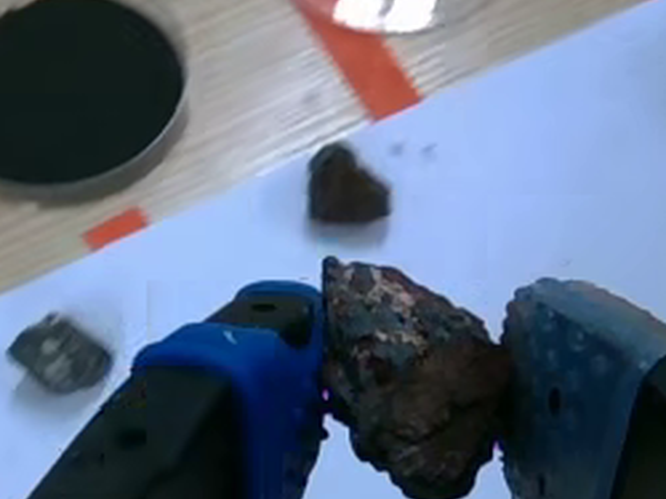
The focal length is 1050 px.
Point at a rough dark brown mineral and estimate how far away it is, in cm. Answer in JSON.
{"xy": [414, 369], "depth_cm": 13.1}
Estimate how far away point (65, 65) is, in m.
0.350
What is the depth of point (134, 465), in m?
0.097
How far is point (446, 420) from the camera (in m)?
0.133
